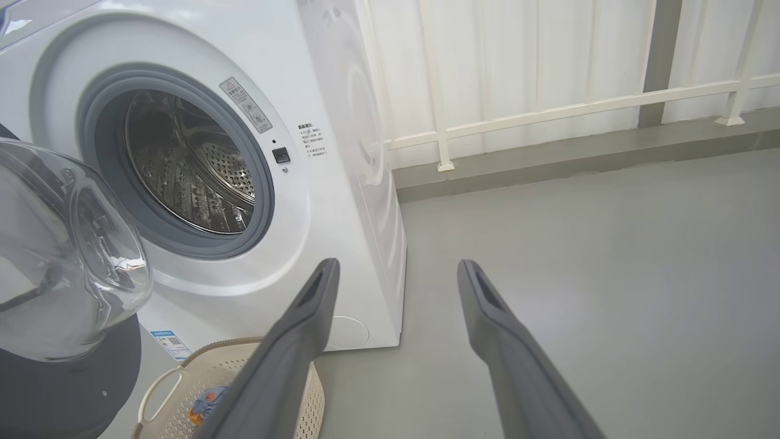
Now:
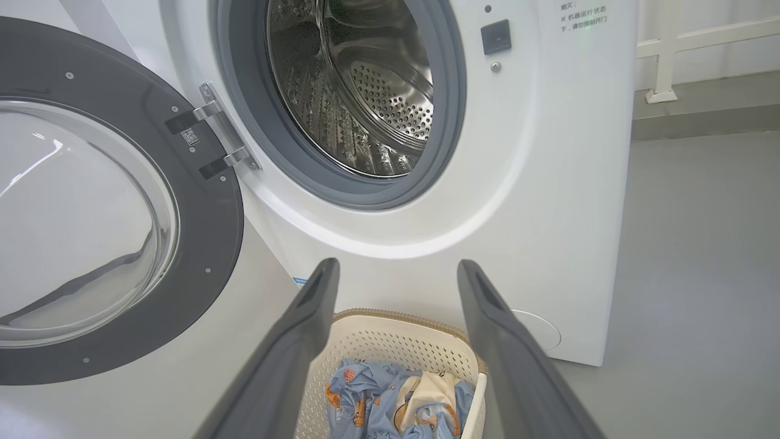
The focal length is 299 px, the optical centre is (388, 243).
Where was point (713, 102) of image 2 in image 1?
[473, 170]
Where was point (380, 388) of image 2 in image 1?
hidden
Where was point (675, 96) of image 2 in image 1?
[453, 167]
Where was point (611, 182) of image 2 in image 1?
[355, 228]
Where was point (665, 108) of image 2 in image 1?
[447, 175]
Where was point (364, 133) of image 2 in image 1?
[218, 198]
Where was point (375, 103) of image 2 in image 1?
[227, 174]
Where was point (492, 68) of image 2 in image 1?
[283, 170]
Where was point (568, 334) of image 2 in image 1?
[371, 327]
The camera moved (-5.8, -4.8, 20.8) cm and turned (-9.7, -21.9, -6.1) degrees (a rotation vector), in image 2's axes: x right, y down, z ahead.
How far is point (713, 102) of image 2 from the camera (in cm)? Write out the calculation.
In image 1: (473, 170)
Lens distortion: too large to triangulate
Depth by eye ≈ 77.7 cm
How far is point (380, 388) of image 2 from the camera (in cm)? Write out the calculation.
In image 1: hidden, so can't triangulate
Depth by eye ≈ 46.0 cm
